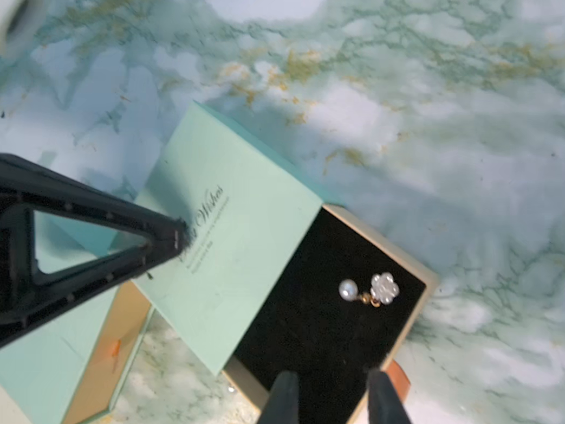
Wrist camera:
camera range to the earring seen at <383, 293> - 0.151 meters
the earring seen at <383, 293> left-right relation to gripper - right
